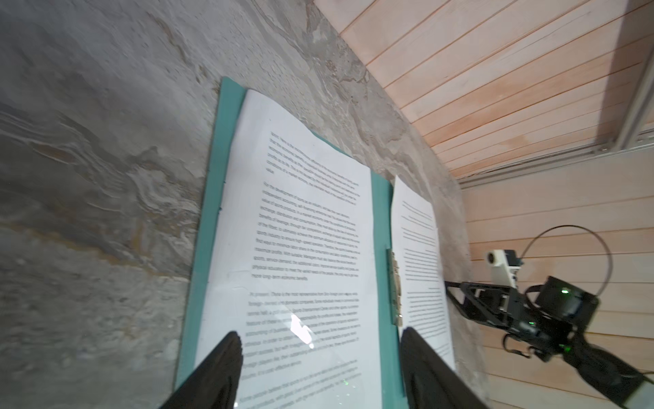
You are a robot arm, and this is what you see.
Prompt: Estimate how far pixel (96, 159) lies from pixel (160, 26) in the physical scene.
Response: 10.0 cm

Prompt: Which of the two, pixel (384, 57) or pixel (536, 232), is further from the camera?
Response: pixel (536, 232)

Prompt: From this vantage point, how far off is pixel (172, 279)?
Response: 13.8 cm

